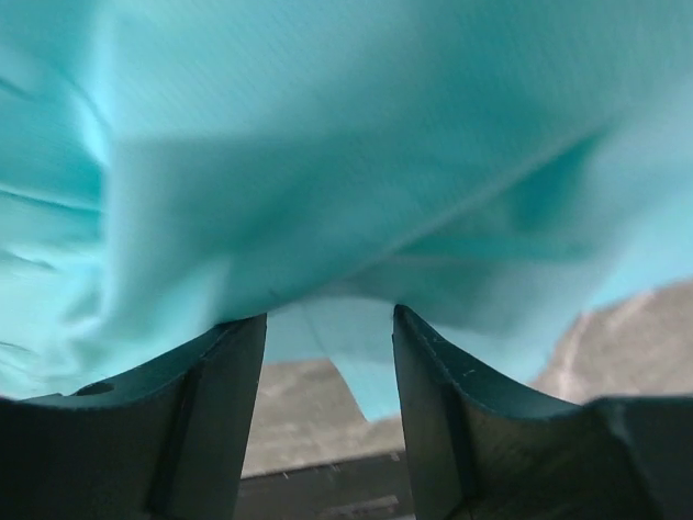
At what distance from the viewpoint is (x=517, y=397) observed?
0.234 feet

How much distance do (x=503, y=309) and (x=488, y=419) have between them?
111 mm

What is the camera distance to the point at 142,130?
95 millimetres

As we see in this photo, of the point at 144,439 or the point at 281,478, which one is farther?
the point at 281,478

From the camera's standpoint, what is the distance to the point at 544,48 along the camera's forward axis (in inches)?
3.93

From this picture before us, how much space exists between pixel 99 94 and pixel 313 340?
11.3cm

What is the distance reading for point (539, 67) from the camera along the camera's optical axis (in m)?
0.102

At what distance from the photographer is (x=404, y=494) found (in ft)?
1.074

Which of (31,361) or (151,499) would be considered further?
(31,361)

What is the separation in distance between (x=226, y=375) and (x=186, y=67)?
7.0 centimetres

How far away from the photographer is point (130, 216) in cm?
10.8

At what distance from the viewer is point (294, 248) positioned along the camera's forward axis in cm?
12.6

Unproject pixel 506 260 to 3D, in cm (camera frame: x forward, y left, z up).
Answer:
(14.1, -5.3, 0.0)

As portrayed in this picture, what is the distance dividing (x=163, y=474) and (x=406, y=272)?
0.096m

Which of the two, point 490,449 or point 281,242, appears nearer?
point 490,449

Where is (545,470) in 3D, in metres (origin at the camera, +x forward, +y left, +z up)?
(0.044, -0.021, -0.022)

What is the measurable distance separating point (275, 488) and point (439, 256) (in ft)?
0.753

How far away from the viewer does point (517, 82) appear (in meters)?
0.104

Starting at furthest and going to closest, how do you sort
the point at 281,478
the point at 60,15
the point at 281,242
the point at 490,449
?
the point at 281,478 > the point at 281,242 > the point at 60,15 > the point at 490,449

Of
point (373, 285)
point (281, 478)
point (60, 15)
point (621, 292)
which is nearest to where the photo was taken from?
point (60, 15)

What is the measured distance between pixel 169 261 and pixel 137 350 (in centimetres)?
4.4

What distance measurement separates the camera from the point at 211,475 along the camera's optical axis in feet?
0.305

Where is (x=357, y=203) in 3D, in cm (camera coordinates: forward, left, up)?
(12.0, -0.3, 1.6)
